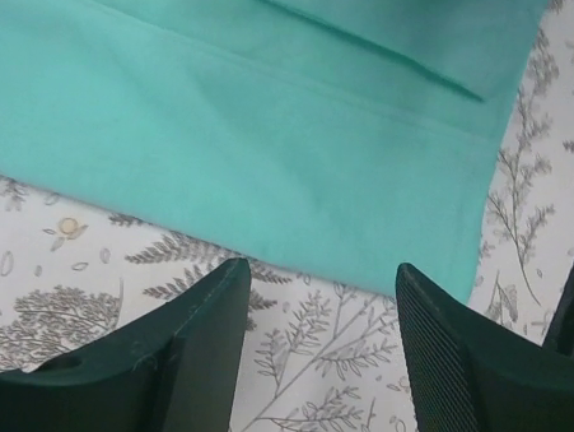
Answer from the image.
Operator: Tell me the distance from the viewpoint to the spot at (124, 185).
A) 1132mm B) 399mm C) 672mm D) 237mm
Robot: D
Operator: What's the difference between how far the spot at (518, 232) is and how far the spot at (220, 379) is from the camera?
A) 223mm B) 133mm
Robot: B
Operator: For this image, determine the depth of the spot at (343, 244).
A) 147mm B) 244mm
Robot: B
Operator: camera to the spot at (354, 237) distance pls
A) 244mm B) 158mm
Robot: A
